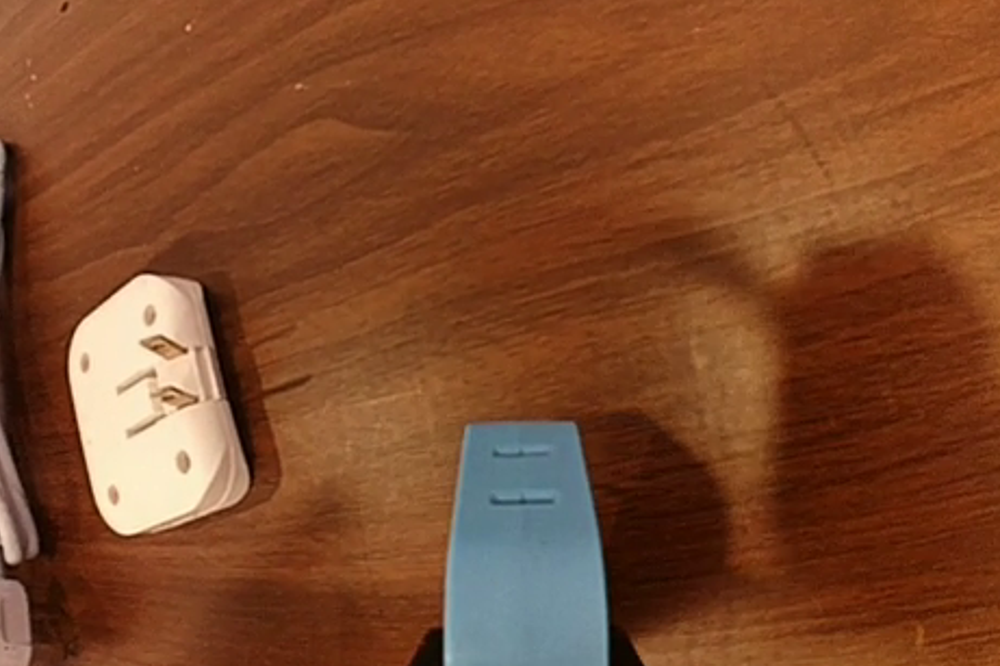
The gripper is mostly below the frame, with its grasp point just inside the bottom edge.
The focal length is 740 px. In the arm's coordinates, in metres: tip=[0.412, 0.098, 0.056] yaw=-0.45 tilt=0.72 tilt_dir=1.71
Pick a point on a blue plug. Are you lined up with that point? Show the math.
Blue plug: at (528, 556)
Spot straight below the gripper: (627, 585)
Gap right in the image ≈ 0.010 m (measured in the arm's xy plane; from this camera angle, the point appears left of the landing spot)
Gap up in the image ≈ 0.020 m
Image right, in the arm's axes = (cos(yaw), sin(yaw)) = (cos(-0.45), sin(-0.45)) = (0.900, -0.435)
Image up, in the arm's axes = (-sin(yaw), cos(yaw)) = (0.435, 0.900)
Move = gap right · image right + gap up · image up = 0.010 · (0.900, -0.435) + 0.020 · (0.435, 0.900) = (0.018, 0.014) m
Goal = tip + move = (0.412, 0.098) + (0.018, 0.014) = (0.430, 0.112) m
Distance to move = √(0.018² + 0.014²) = 0.023 m
Lined up (within 0.02 m)? 0.023 ≥ 0.02, so no
